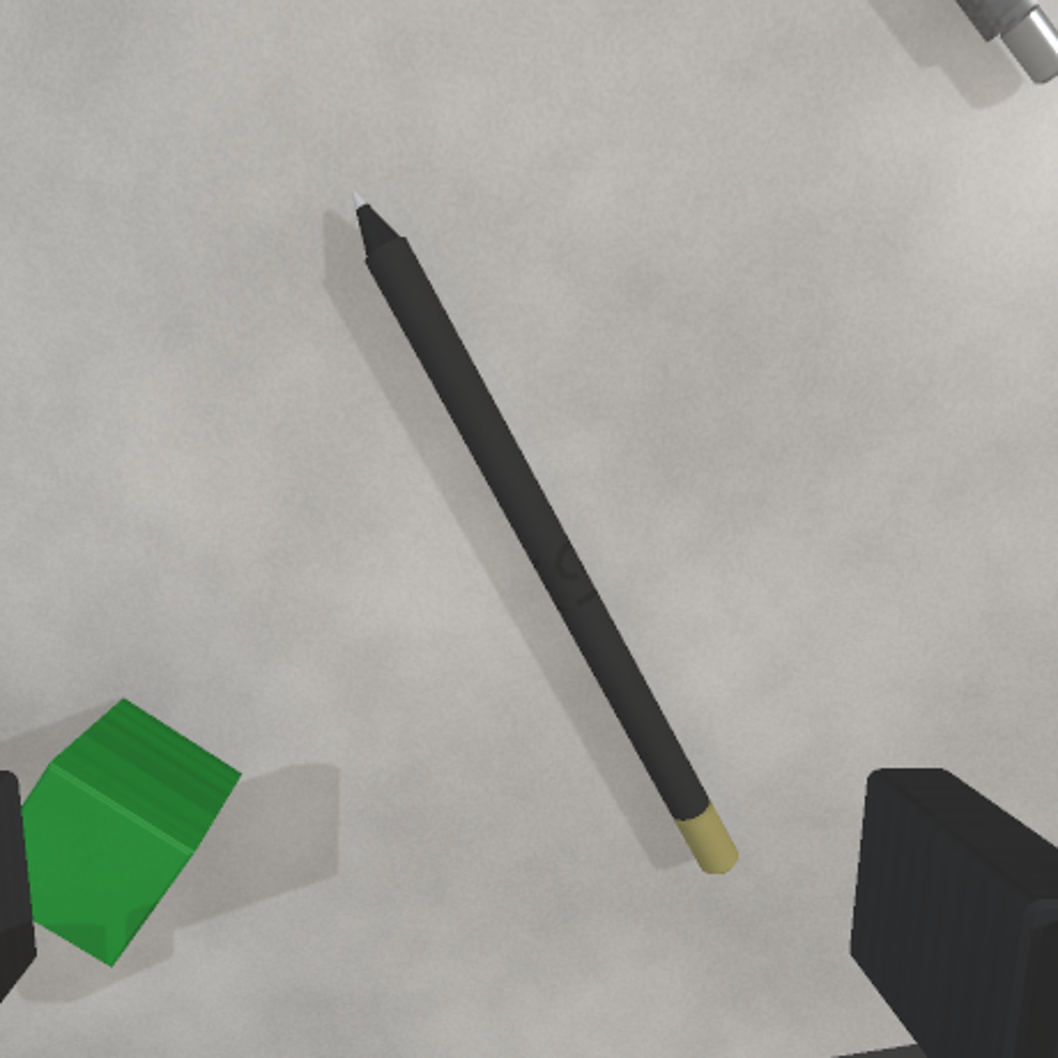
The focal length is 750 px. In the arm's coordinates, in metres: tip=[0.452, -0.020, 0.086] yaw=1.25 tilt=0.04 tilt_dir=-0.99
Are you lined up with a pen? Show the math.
Pen: at (541, 534)
Spot straight below the gripper: (456, 671)
Gap right in the picture ≈ 0.015 m
Gap up in the picture ≈ 0.028 m
Picture right, in the arm's axes = (cos(yaw), sin(yaw)) = (cos(1.25), sin(1.25)) = (0.315, 0.949)
Picture up, in the arm's axes = (-sin(yaw), cos(yaw)) = (-0.949, 0.315)
Move = gap right * picture right + gap up * picture up = 0.015 * (0.315, 0.949) + 0.028 * (-0.949, 0.315) = (-0.022, 0.023) m
New position = tip + move = (0.452, -0.020) + (-0.022, 0.023) = (0.430, 0.003) m
Length of the move = sqrt((-0.022)^2 + 0.023^2) = 0.032 m
Lined up (within 0.02 m)? 0.032 >= 0.02, so no
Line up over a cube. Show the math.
Cube: at (118, 826)
Spot straight below the gripper: (456, 671)
Gap right in the picture ≈ -0.054 m
Gap up in the picture ≈ -0.017 m
Picture right, in the arm's axes = (cos(yaw), sin(yaw)) = (cos(1.25), sin(1.25)) = (0.315, 0.949)
Picture up, in the arm's axes = (-sin(yaw), cos(yaw)) = (-0.949, 0.315)
Move = gap right * picture right + gap up * picture up = -0.054 * (0.315, 0.949) + (-0.017) * (-0.949, 0.315) = (-0.001, -0.057) m
New position = tip + move = (0.452, -0.020) + (-0.001, -0.057) = (0.451, -0.077) m
Length of the move = sqrt((-0.001)^2 + (-0.057)^2) = 0.057 m
Lined up before the move (within 0.02 m)? 0.057 >= 0.02, so no
